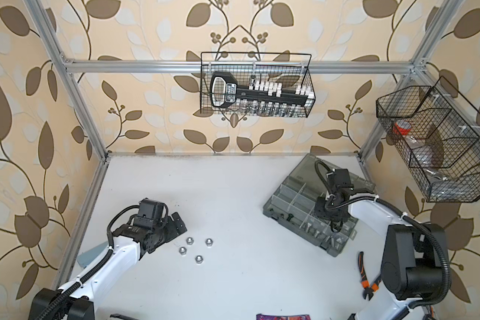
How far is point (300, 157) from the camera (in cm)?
122.0
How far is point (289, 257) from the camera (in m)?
0.916
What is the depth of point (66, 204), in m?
1.004
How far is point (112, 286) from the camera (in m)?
0.519
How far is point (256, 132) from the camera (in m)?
1.170
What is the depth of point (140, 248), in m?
0.603
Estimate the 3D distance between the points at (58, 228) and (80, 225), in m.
0.111
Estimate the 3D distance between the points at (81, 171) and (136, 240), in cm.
62.2
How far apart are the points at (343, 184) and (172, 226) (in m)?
0.502
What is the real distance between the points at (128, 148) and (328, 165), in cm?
89.3
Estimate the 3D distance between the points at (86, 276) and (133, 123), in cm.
79.1
